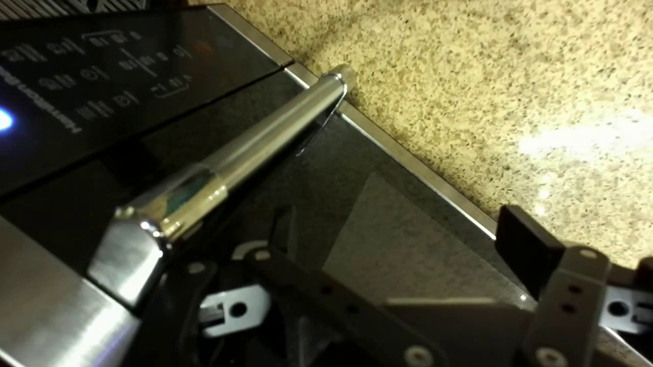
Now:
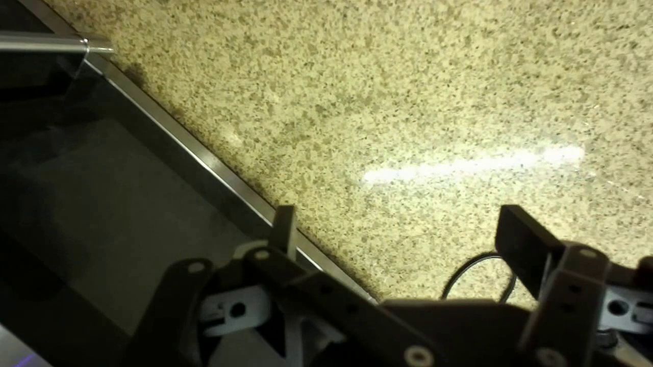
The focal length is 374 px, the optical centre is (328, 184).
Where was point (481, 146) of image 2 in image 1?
out of view
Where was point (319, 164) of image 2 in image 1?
[595, 195]
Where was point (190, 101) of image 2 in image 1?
[419, 124]
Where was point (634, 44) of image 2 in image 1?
out of view
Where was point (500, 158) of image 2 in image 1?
out of view
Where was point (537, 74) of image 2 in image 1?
out of view
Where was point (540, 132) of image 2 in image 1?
out of view
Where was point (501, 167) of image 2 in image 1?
out of view
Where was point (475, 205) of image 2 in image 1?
out of view
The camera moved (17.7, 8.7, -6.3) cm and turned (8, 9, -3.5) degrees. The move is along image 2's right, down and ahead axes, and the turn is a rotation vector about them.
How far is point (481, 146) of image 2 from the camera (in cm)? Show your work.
In image 1: out of view, so can't triangulate
Estimated depth ≈ 36.0 cm
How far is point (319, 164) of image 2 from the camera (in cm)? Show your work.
In image 1: (595, 195)
Lens distortion: small
Without the rotation = (595, 195) rotated by (-8, -9, 3.5) degrees = (515, 258)
Parallax in x = 515 - 319 = 196 px
Pixels from centre = 515 - 328 = 187 px
Depth = (focal length · move right - pixels from centre · move ahead) / parallax = (374 · 17.7 - 187 · (-6.3)) / 196 = (6619.8 - (-1178.1)) / 196 = 7797.9 / 196 = 39.8 cm
